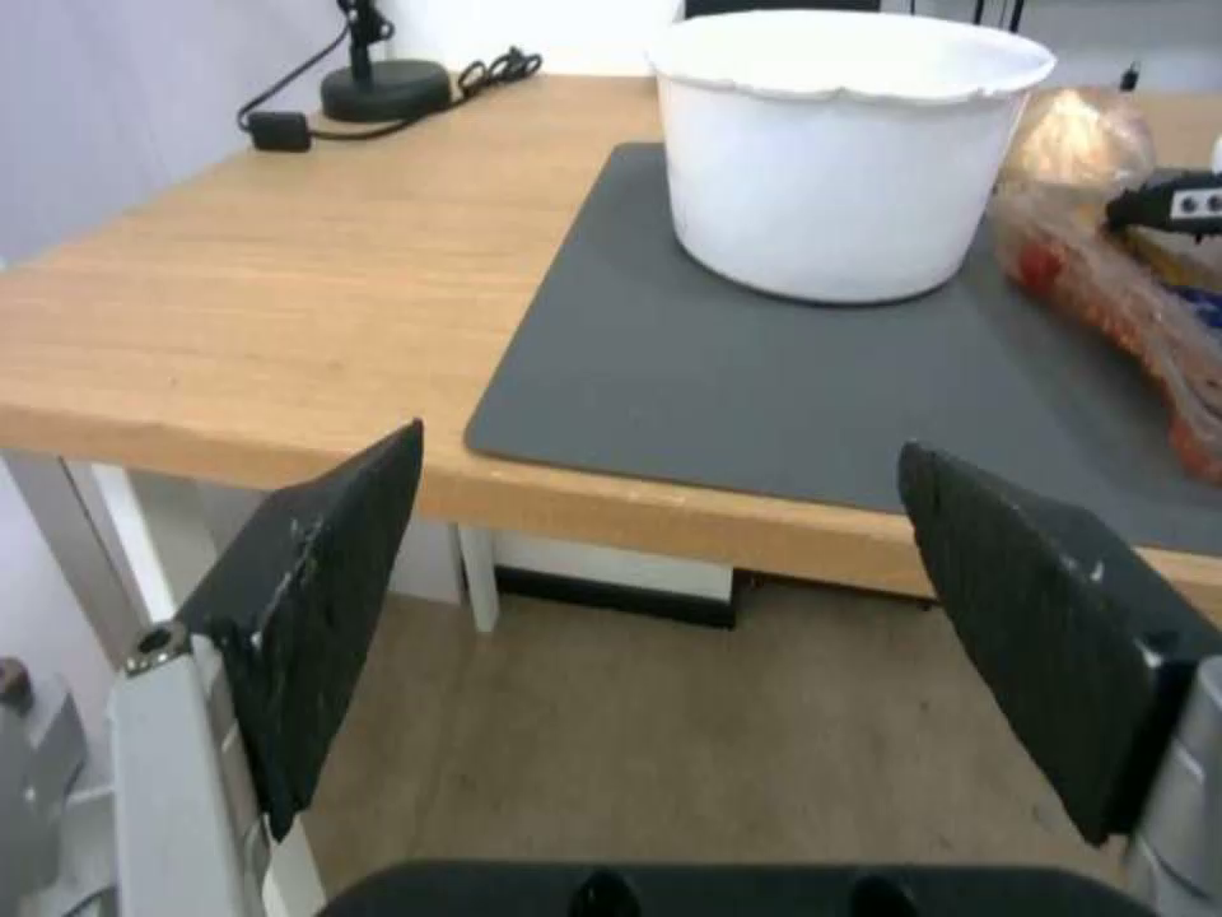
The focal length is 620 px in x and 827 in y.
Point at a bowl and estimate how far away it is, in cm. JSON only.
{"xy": [842, 154], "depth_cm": 30.1}
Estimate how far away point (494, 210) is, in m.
0.466
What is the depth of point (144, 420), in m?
0.297
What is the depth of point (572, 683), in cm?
115.7
